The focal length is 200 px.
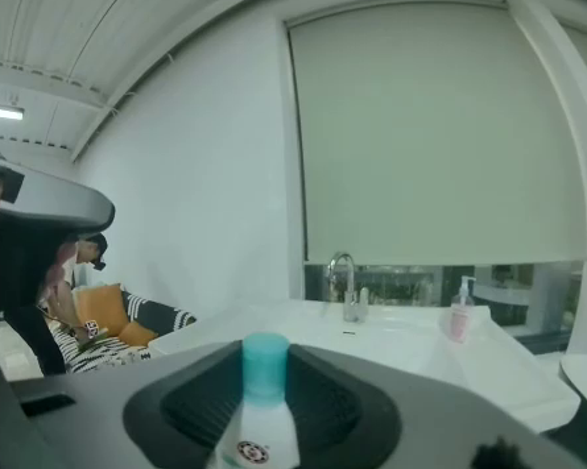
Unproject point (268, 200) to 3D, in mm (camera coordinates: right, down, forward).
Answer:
(-107, -146, 844)

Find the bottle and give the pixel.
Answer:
(253, 448)

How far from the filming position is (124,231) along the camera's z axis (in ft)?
4.398

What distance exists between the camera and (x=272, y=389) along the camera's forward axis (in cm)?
9.2

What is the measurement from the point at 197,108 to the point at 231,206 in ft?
2.358

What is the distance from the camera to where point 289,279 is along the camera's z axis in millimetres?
817

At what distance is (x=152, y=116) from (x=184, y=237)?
111.0cm

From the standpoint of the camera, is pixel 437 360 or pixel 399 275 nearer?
pixel 437 360

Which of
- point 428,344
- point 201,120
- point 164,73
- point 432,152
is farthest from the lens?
point 164,73

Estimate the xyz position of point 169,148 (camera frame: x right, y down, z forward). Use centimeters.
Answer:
(-81.0, -59.5, 111.3)

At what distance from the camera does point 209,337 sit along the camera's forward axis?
0.569 meters

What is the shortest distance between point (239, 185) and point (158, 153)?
81.5cm

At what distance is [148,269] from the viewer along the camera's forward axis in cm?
119.1

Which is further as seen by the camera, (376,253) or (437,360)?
(376,253)

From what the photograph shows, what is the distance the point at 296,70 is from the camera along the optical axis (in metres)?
0.986

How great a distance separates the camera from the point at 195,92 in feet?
3.410

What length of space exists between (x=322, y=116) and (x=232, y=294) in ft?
3.293

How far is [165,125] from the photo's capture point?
1143mm
